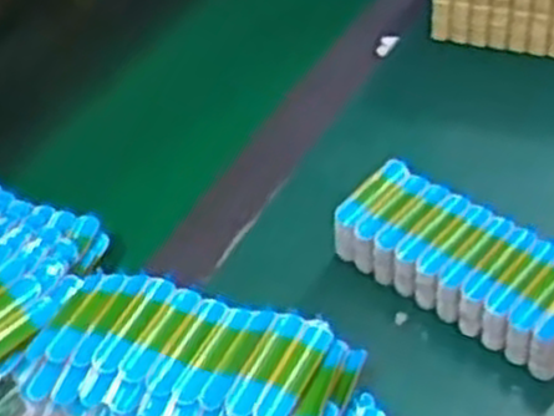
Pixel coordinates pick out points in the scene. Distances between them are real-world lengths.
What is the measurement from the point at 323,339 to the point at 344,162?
9.31 inches

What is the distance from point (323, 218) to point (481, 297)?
0.476 ft

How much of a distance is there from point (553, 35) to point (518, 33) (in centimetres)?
2.7

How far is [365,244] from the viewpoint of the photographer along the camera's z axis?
597mm

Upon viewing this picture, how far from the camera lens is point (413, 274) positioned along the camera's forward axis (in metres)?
0.579

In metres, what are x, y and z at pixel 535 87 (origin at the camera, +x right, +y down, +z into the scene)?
(0.202, -0.094, 0.753)

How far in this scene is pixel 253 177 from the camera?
27.51 inches

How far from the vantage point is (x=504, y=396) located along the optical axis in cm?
54.9

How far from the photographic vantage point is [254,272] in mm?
631

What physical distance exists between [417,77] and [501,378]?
290 millimetres

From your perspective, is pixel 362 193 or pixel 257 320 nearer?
pixel 257 320

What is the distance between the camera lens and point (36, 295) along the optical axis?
1.817 ft

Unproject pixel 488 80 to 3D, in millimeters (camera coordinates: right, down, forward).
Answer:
(168, -101, 768)

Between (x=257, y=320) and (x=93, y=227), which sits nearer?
(x=257, y=320)

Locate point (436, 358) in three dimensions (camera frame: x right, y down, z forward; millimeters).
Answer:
(92, 86, 571)

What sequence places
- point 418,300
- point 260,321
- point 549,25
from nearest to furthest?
point 260,321, point 418,300, point 549,25

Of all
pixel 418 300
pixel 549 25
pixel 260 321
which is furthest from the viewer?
pixel 549 25

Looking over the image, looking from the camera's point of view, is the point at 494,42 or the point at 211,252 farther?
the point at 494,42

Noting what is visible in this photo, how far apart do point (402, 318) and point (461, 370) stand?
4.8 cm

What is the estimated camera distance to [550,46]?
76.3 centimetres

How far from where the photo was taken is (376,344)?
22.76 inches

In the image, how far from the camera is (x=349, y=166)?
0.698 metres

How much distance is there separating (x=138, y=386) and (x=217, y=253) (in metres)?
0.178
